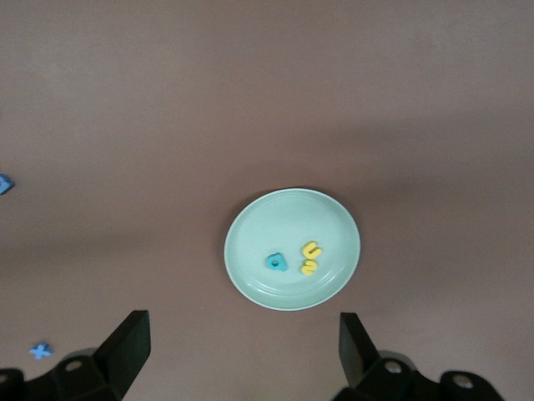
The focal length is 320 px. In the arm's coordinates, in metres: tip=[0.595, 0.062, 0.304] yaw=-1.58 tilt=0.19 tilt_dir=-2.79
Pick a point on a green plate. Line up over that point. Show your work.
Green plate: pixel (286, 219)
Going straight down, the gripper lands at: (243, 181)
Offset right in the picture ≈ 0.061 m
Offset up in the picture ≈ -0.058 m
Picture right, in the arm's axes = (cos(yaw), sin(yaw)) = (cos(-1.58), sin(-1.58)) = (-0.009, -1.000)
Picture up, in the arm's axes = (-sin(yaw), cos(yaw)) = (1.000, -0.009)
Move = offset right × picture right + offset up × picture up = 0.061 × (-0.009, -1.000) + (-0.058) × (1.000, -0.009) = (-0.059, -0.060) m
Goal = tip + move = (0.595, 0.062) + (-0.059, -0.060) = (0.536, 0.002) m
Length of the move = √((-0.059)² + (-0.060)²) = 0.084 m
Lined up before the move (within 0.02 m)? 0.084 ≥ 0.02, so no
